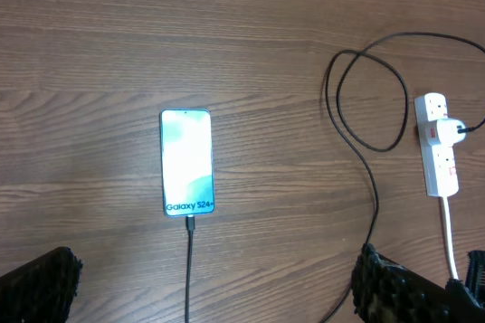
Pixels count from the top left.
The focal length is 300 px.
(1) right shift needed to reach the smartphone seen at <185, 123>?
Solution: Nope.
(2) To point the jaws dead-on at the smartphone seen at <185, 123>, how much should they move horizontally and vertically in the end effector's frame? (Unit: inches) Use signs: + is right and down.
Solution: -2.0, 2.9
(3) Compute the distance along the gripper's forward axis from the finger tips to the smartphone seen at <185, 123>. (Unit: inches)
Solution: 14.0
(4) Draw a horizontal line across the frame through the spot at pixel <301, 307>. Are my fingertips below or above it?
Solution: Above.
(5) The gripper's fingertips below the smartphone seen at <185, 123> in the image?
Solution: Yep.
